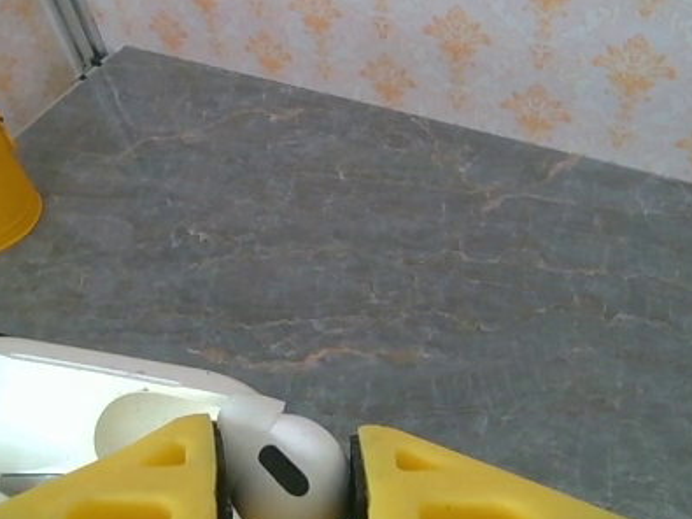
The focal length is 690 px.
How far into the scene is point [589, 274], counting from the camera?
52.8 cm
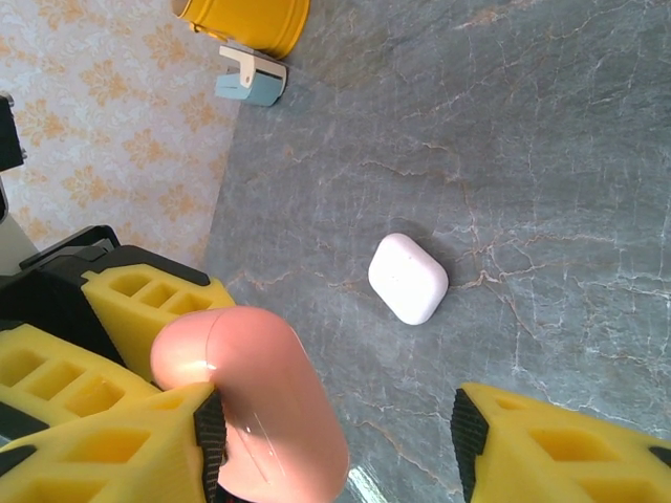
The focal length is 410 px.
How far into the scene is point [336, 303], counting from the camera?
34.4 cm
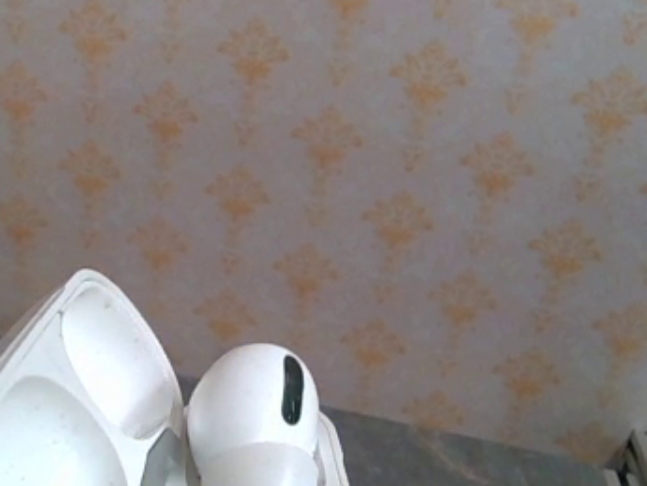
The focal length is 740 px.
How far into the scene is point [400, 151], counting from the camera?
62.8 cm
